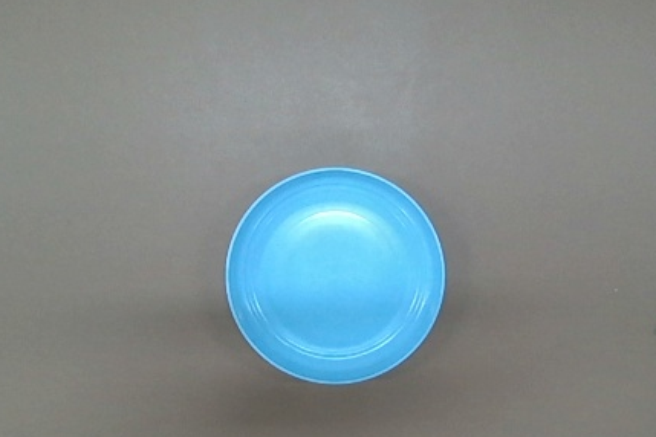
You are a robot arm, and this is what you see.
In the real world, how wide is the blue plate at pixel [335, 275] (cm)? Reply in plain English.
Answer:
To fit around the blue plate at pixel [335, 275], the fingers should spread 19.8 cm.
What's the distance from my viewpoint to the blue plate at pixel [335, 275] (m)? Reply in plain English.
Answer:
In this image, the depth of the blue plate at pixel [335, 275] is roughly 0.554 m.
